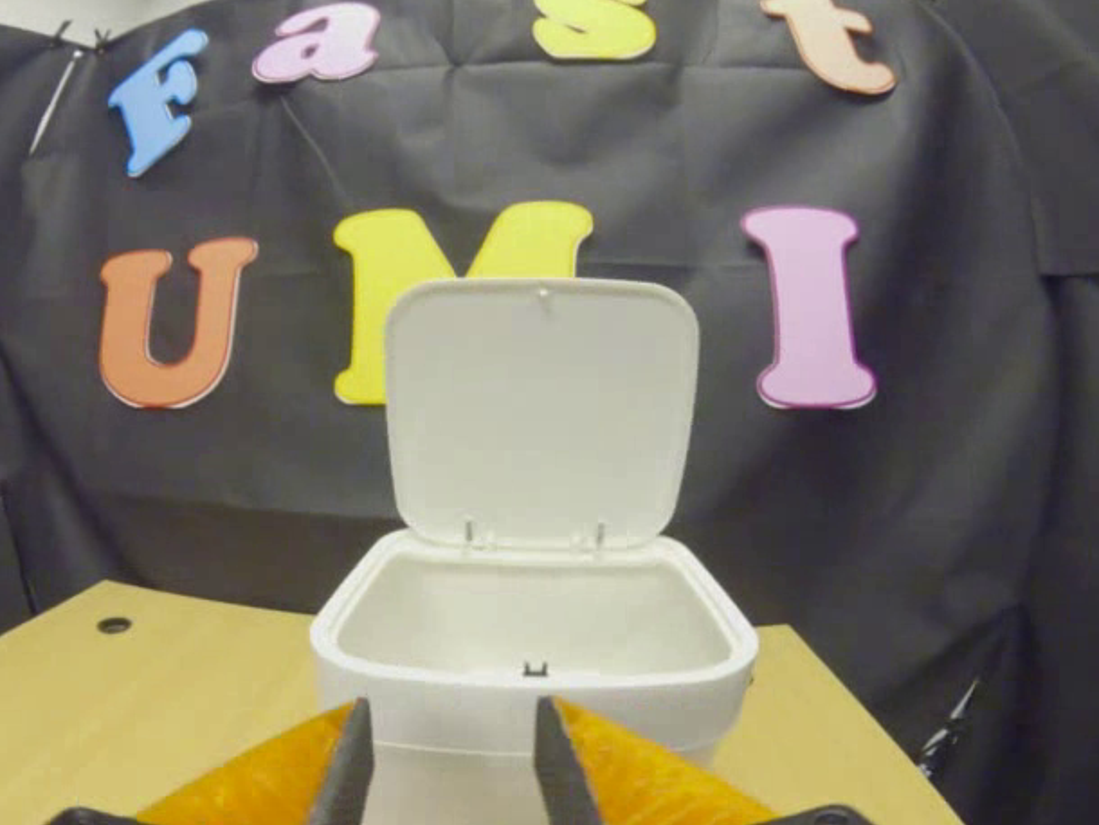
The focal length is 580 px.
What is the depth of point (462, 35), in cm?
69.0
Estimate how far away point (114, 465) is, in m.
0.85
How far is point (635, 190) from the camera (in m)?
0.68
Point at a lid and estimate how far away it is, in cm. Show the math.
Position in the image: (537, 366)
Edges: (388, 414), (690, 414)
Size in the image = 690 - 388 = 302 px
Real size ≈ 20.0 cm
Distance = focal length * real size / size in the image = 580 * 20.0 / 302 = 38.4 cm
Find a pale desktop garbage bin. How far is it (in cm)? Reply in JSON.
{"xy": [530, 595], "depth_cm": 39.5}
